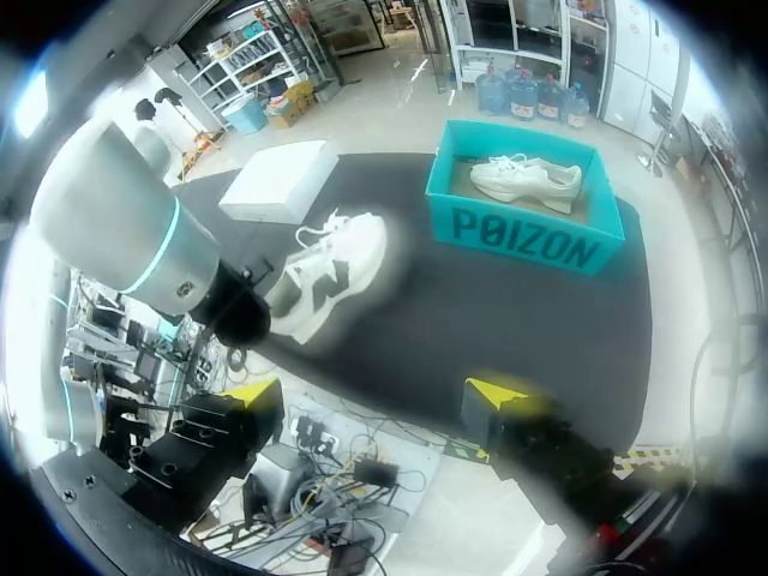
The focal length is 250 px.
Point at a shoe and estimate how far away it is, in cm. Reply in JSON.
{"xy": [334, 269], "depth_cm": 42.1}
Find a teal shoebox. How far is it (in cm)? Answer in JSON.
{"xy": [577, 243], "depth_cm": 35.9}
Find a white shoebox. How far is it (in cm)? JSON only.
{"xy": [276, 189], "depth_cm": 67.9}
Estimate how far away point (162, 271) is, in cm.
14.3
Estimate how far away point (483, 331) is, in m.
0.466
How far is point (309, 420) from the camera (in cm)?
110.5
